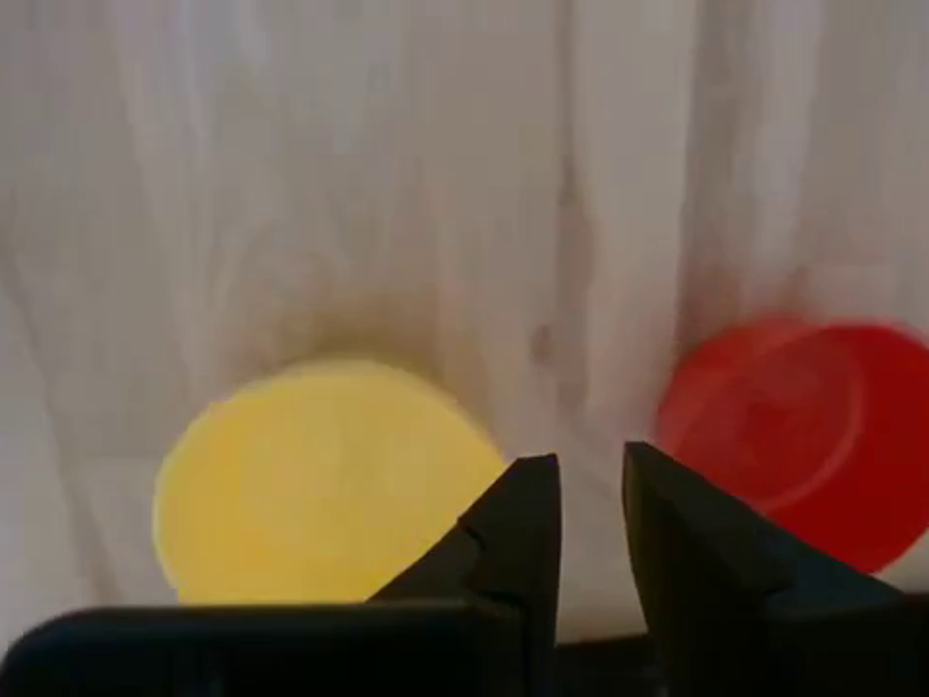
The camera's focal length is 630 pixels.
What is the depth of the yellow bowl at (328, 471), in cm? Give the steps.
True size ≈ 11.2 cm
Opposite edges: (176, 590), (433, 388)
Apparent size = √((433 − 176)² + (590 − 388)²) = 327 px
Depth = focal length × true size / apparent size = 630 × 11.2 / 327 = 21.6 cm
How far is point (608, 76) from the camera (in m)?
0.208
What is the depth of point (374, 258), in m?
0.222
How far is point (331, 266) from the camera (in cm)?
22.1
